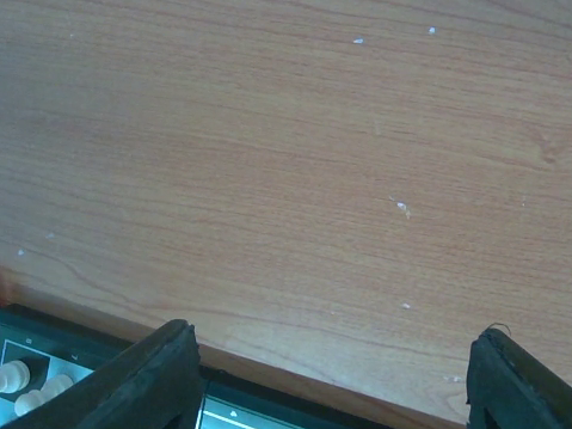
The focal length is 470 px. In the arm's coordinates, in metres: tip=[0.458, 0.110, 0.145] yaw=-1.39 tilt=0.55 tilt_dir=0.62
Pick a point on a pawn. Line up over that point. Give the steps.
Pawn: pixel (12, 377)
Spot straight below the gripper: (409, 270)
Offset right in the image ~ -0.209 m
Offset up in the image ~ -0.064 m
Image right, in the arm's axes = (cos(yaw), sin(yaw)) = (cos(-1.39), sin(-1.39)) = (0.180, -0.984)
Image up, in the arm's axes = (-sin(yaw), cos(yaw)) = (0.984, 0.180)
Move = offset right * image right + offset up * image up = -0.209 * (0.180, -0.984) + (-0.064) * (0.984, 0.180) = (-0.101, 0.194) m
New position = tip + move = (0.458, 0.110) + (-0.101, 0.194) = (0.357, 0.304) m
Distance to move = sqrt((-0.101)**2 + 0.194**2) = 0.219 m
Lined up before moving (within 0.02 m)? 0.219 >= 0.02, so no
